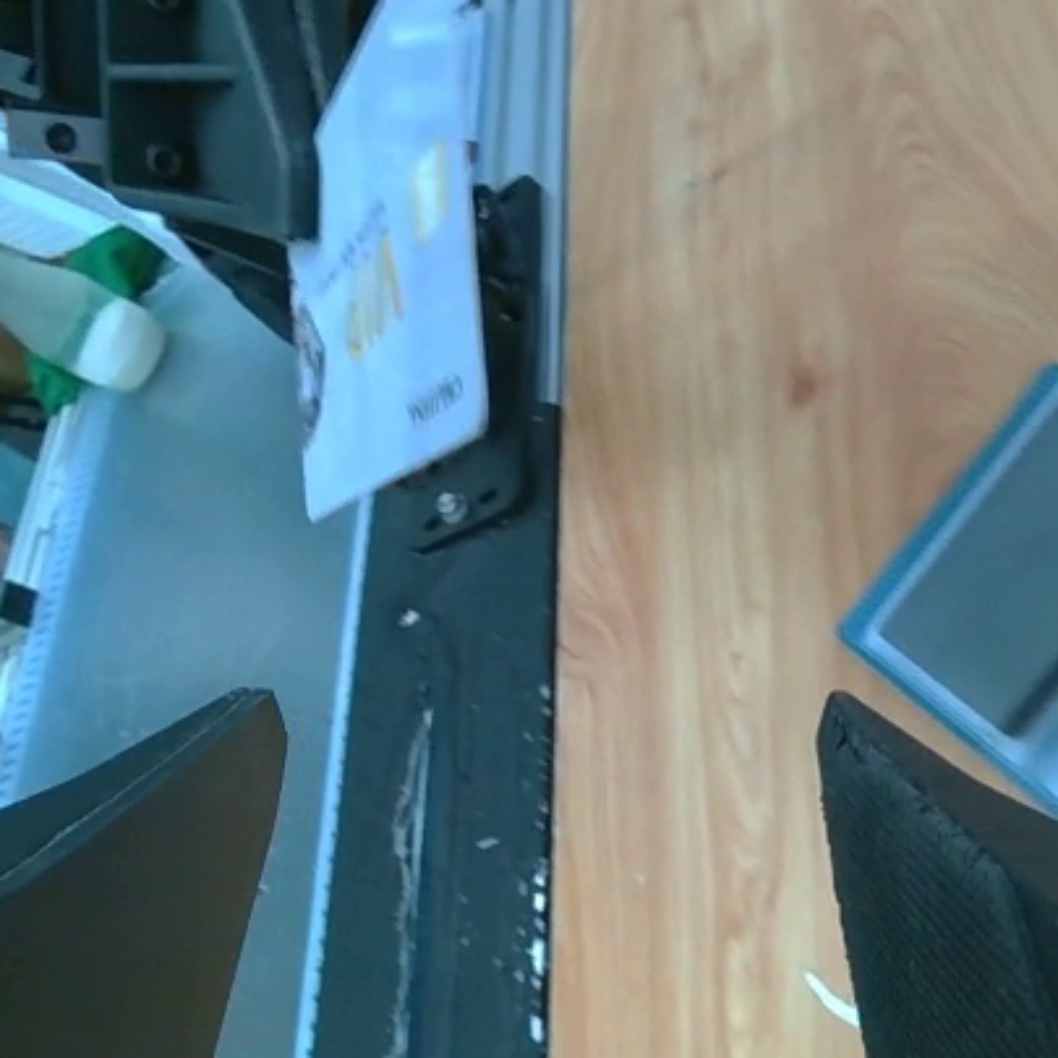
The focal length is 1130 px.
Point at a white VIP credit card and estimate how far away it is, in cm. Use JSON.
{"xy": [387, 330], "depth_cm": 14.0}
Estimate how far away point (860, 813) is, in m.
0.122
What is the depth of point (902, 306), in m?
0.385
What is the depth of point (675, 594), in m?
0.404
